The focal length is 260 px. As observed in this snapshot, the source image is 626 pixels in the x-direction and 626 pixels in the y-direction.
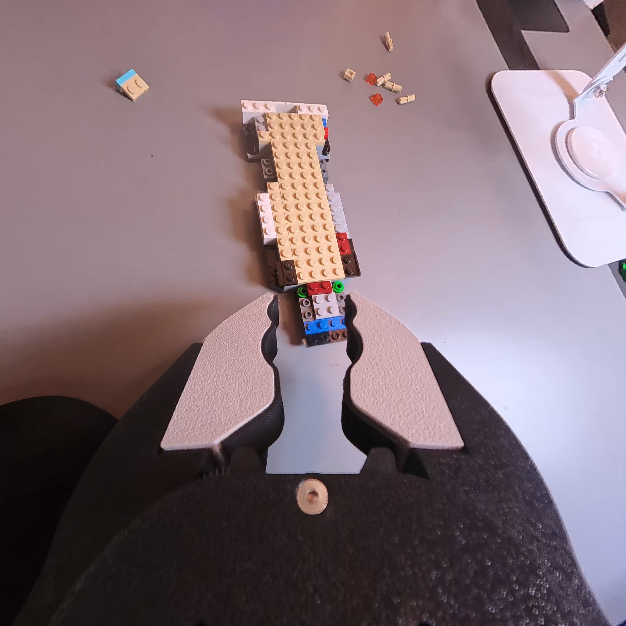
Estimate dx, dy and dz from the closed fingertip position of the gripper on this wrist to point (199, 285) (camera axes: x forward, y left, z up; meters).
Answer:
(0.027, 0.074, 0.010)

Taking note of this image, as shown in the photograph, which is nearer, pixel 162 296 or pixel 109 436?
pixel 109 436

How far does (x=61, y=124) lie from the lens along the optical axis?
0.572 ft

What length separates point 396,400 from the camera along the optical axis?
7.3 cm

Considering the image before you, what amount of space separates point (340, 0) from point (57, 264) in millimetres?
344

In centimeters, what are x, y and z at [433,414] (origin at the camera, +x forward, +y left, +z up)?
(6.9, -3.2, -2.7)

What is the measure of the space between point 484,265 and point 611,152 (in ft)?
0.726

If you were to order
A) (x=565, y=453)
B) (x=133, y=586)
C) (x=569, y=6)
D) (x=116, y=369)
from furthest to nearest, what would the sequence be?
(x=569, y=6)
(x=565, y=453)
(x=116, y=369)
(x=133, y=586)

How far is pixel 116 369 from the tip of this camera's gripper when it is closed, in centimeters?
12.1

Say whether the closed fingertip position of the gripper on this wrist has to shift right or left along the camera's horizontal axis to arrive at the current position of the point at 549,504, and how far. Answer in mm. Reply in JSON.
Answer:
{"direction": "right", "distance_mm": 47}

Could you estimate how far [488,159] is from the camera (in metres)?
0.253

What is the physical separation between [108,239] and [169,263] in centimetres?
3.9

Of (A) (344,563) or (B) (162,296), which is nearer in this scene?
(A) (344,563)

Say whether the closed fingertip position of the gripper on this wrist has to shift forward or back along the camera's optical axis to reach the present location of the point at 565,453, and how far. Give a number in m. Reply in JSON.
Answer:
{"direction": "forward", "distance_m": 0.058}

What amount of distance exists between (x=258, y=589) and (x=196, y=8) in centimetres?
35.5

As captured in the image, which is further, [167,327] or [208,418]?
[167,327]

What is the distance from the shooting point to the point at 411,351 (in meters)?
0.090

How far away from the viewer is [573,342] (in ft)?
0.747

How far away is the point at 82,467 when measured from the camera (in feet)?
0.415

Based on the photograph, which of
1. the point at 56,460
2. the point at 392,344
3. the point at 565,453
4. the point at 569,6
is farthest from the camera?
the point at 569,6

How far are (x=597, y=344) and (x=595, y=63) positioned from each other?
0.369 meters

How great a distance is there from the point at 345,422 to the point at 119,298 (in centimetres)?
15.8

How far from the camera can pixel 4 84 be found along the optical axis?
0.564 feet

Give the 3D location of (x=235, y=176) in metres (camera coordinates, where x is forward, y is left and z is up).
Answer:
(0.194, 0.057, 0.101)

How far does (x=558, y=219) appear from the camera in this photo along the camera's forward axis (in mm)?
250

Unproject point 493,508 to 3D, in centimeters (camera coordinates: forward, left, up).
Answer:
(5.1, -3.5, -3.8)

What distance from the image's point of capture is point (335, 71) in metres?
0.236
